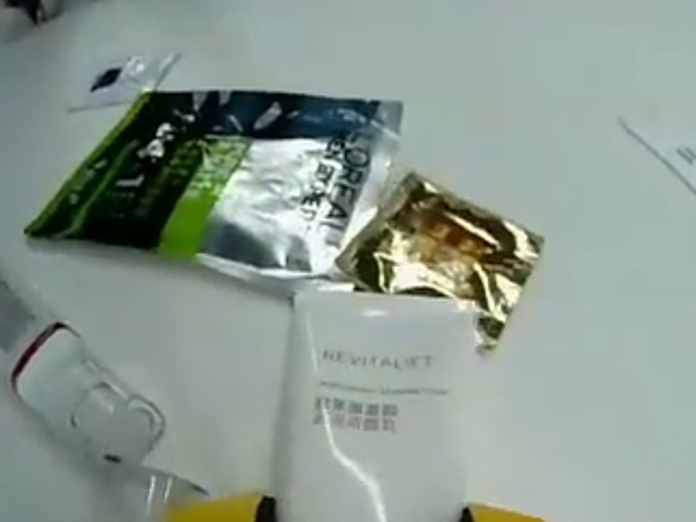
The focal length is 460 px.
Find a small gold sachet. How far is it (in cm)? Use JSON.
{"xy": [441, 250], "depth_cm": 17.3}
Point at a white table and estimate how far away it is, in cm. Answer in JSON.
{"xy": [684, 471], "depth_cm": 12.7}
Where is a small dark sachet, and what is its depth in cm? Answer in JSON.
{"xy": [124, 81], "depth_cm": 25.3}
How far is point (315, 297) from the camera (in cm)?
15.6
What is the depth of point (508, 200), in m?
0.194
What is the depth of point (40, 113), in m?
0.242
